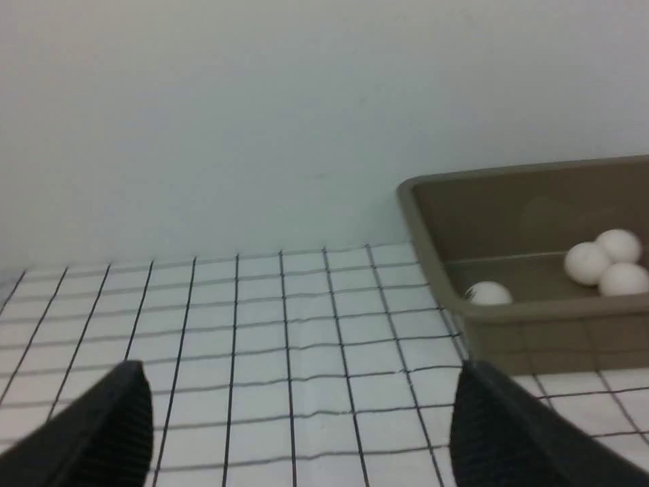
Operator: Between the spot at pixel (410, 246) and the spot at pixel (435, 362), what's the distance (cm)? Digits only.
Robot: 19.0
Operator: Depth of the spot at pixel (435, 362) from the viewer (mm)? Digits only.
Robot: 509
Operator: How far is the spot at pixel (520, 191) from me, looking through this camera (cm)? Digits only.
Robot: 60.9
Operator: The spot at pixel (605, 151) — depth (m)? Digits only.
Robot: 0.649
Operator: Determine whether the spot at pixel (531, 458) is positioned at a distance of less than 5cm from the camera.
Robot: no
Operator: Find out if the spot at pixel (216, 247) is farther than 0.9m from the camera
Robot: no
